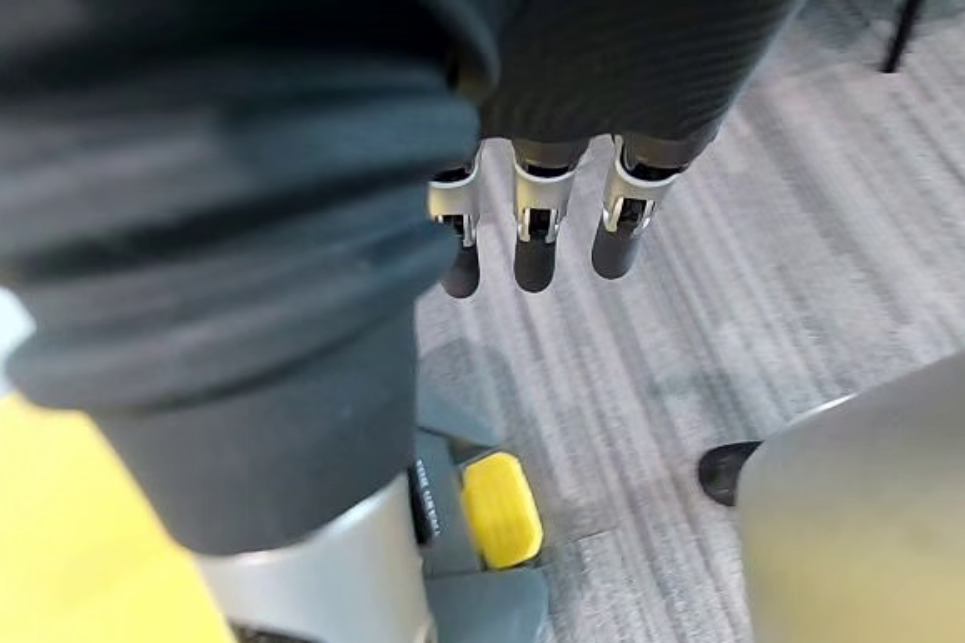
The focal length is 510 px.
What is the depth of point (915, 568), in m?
0.14
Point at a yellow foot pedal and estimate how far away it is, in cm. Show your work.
Pixel: (517, 522)
Edge pixels: (483, 458), (518, 564)
Size in the image = √((518 - 483)² + (564 - 458)²) = 112 px
Physical size ≈ 11.7 cm
Distance = focal length × physical size / size in the image = 510 × 11.7 / 112 = 53.3 cm
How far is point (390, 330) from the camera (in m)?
0.06
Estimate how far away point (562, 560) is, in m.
0.56
